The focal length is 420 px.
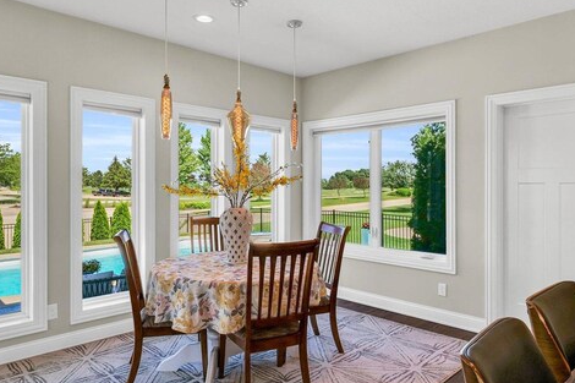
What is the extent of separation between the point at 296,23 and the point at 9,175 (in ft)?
8.55

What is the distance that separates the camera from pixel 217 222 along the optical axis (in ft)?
12.8

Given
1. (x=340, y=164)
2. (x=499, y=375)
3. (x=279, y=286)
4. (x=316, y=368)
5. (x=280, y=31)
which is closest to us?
(x=499, y=375)

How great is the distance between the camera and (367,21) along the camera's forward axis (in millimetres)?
3545

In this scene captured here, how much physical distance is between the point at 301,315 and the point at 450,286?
207cm

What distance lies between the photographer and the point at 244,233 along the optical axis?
303 cm

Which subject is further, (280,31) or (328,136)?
(328,136)

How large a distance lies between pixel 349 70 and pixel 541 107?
2.02m

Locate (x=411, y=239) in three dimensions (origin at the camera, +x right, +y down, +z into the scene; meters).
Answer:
(1.31, 0.50, 4.53)

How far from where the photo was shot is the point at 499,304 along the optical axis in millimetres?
3787

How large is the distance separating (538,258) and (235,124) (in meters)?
2.81

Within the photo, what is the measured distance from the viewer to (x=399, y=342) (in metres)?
3.59

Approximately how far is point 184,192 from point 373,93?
2645 millimetres

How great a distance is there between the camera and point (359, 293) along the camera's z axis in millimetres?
4785

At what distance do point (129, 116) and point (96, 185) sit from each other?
691 mm

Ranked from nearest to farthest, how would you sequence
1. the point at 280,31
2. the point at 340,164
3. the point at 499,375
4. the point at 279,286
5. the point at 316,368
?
the point at 499,375 < the point at 279,286 < the point at 316,368 < the point at 280,31 < the point at 340,164

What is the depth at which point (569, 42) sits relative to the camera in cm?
335

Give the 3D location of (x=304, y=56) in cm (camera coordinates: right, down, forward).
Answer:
(17, -144, 453)

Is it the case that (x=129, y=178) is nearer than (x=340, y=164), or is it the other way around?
(x=129, y=178)

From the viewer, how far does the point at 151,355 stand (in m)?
3.25

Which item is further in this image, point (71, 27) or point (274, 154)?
point (274, 154)

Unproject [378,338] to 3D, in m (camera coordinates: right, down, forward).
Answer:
(0.78, 1.26, 3.67)

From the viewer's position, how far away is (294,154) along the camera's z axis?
5.26m
